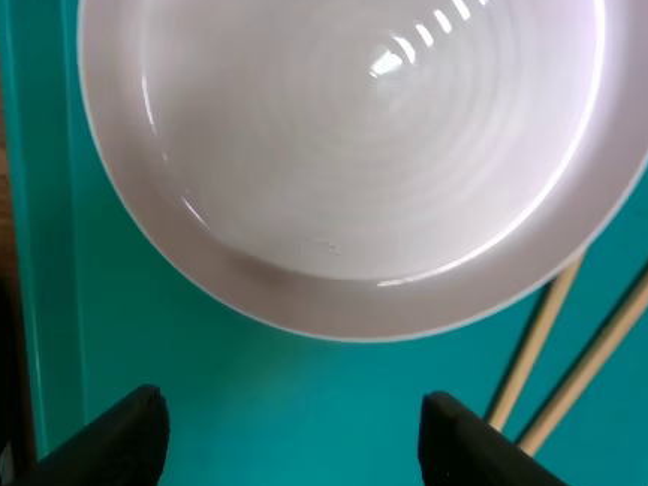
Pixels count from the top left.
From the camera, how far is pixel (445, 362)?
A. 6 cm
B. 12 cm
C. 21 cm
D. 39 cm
C
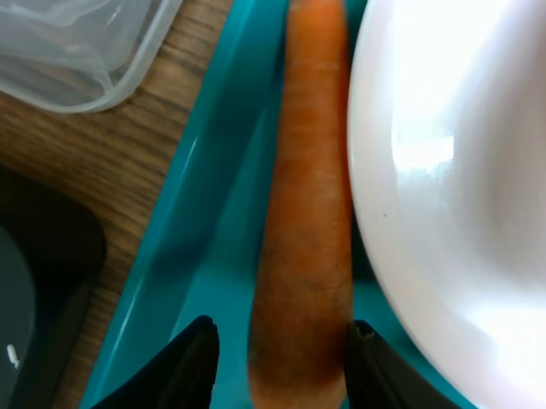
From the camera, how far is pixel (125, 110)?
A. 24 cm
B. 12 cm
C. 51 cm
B
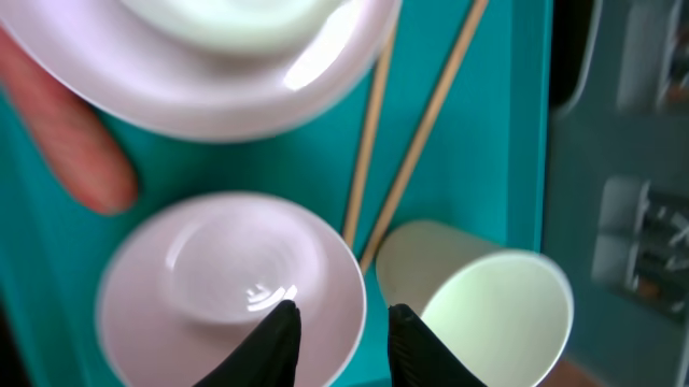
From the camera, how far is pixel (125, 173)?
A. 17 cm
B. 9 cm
A
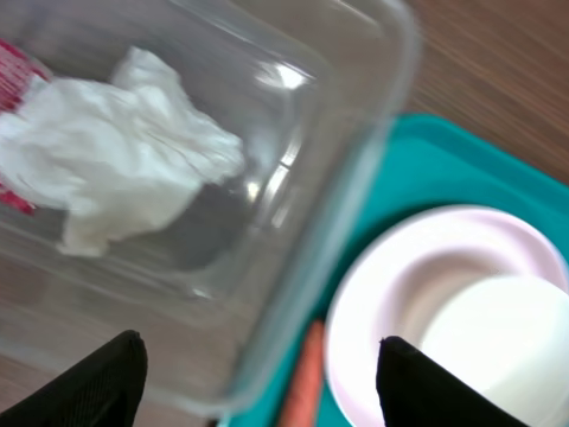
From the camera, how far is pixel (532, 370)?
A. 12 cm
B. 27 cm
B
